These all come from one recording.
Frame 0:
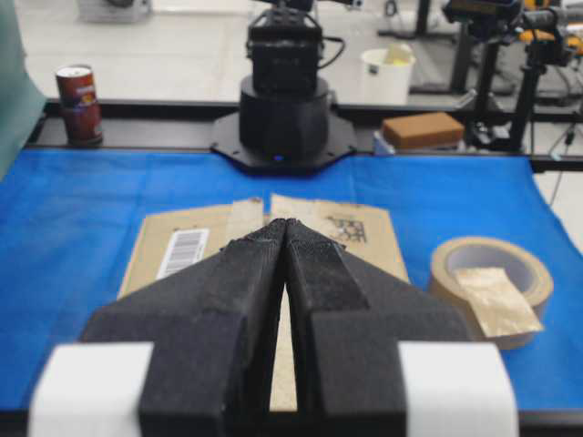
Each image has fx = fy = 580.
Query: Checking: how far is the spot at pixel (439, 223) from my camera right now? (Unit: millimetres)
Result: 649 mm
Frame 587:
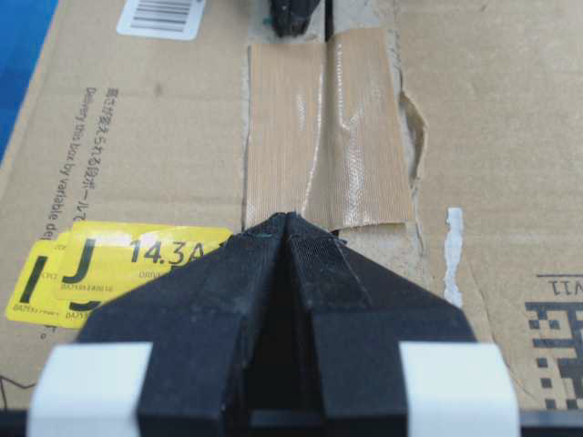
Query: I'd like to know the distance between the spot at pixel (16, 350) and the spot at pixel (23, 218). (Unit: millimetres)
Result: 37 mm
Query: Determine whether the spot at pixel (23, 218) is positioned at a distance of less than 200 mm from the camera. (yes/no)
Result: yes
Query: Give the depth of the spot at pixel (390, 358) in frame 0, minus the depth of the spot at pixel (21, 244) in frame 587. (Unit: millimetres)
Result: -88 mm
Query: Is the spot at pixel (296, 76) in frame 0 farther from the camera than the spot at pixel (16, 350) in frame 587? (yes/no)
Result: yes
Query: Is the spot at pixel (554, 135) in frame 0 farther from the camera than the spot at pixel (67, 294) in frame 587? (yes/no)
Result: yes
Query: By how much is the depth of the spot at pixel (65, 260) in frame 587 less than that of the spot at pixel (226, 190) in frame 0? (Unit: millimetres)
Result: 560 mm
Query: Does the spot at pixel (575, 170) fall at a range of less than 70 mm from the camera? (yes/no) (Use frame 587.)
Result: no
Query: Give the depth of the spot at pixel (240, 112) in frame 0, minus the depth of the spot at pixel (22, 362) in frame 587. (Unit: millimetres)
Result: 641 mm
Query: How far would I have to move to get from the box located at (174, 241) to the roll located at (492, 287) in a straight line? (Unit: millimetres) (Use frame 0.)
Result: 268 mm
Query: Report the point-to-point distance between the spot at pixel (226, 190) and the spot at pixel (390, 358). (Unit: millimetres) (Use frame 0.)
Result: 650 mm
